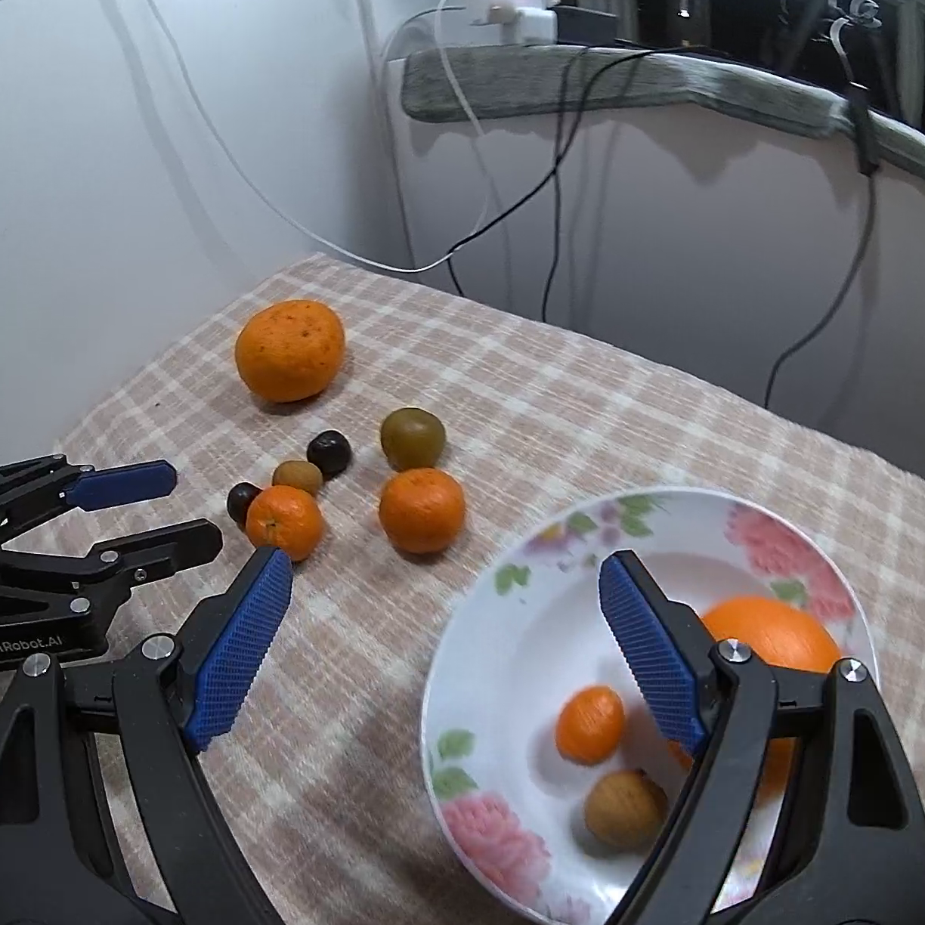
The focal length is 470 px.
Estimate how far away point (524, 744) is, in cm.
13.9
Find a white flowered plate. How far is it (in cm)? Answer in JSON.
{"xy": [528, 637], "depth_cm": 16.2}
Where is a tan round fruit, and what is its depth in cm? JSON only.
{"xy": [625, 807], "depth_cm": 10.2}
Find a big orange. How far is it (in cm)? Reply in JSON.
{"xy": [289, 350], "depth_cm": 26.6}
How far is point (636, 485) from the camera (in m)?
0.22
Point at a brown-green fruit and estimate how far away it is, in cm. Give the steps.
Location: (410, 435)
Opposite edges: (381, 442), (445, 433)
Size in the image = √((445 − 381)² + (442 − 433)²) = 65 px
True size ≈ 3.3 cm
Depth = focal length × true size ÷ size in the image = 470 × 3.3 ÷ 65 = 23.9 cm
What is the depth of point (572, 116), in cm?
33.3
